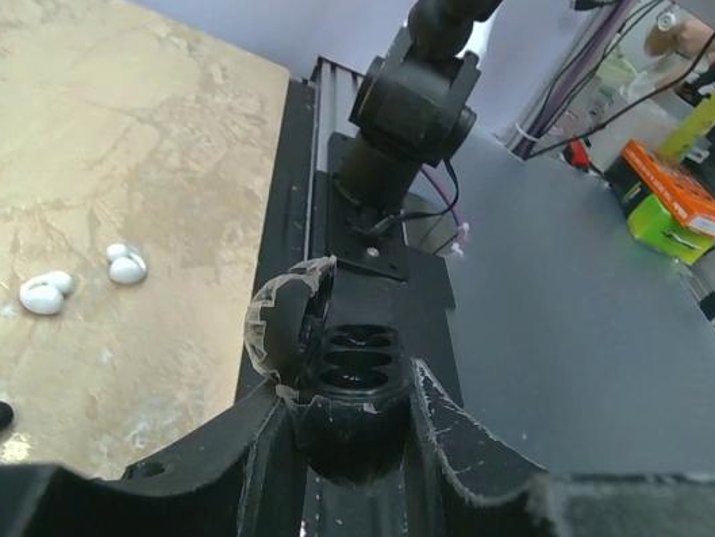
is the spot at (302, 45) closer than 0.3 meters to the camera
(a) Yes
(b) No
b
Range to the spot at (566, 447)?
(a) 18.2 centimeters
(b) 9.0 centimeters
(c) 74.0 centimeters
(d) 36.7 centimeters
d
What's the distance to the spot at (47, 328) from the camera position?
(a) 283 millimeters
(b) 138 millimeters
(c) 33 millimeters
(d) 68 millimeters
a
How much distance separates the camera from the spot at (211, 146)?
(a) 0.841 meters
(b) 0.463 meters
b
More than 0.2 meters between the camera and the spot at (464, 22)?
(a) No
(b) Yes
b
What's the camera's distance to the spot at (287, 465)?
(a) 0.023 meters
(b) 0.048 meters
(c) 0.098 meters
c
